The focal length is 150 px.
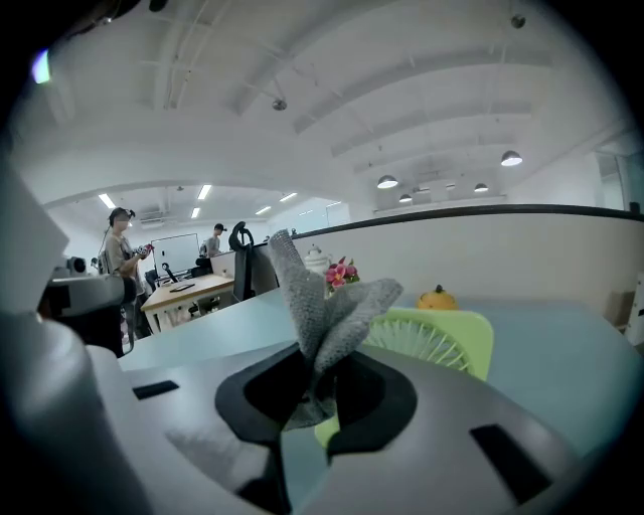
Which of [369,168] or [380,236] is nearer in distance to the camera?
[380,236]

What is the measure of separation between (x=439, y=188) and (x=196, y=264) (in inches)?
270.72

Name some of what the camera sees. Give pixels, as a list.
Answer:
- soft grey knitted cloth [319,295]

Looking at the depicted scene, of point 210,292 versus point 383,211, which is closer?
point 210,292

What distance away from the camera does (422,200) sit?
485.5 cm

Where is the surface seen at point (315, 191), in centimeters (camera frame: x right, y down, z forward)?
(-17.1, -169.4, 344.3)

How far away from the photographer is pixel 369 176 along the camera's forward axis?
4907mm

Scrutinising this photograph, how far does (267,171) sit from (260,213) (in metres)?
3.707

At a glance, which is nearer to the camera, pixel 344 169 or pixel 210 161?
pixel 210 161

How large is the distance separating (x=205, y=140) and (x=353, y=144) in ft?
10.990

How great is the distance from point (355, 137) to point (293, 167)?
1963 millimetres

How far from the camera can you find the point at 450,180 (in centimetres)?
389.8

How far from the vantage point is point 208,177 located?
5.742ft

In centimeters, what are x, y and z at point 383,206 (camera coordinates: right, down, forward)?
(253.9, -229.7, 582.8)

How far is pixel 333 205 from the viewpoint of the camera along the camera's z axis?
207.92 inches

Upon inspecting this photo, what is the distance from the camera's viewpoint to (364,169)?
4.471 meters

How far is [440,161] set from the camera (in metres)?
3.656

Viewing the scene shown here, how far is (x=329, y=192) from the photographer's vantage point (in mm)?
3800
